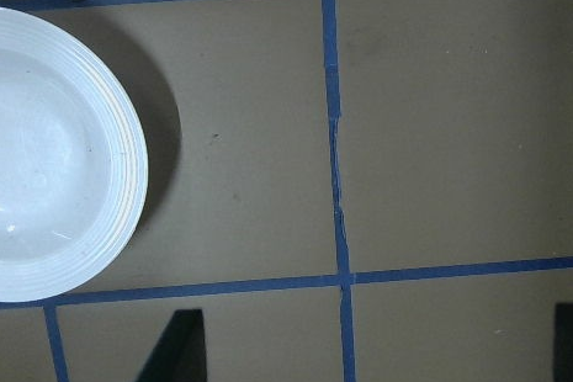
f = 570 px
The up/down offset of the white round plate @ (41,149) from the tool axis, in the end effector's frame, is 0.4 centimeters up.
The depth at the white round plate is 43.2 centimeters.
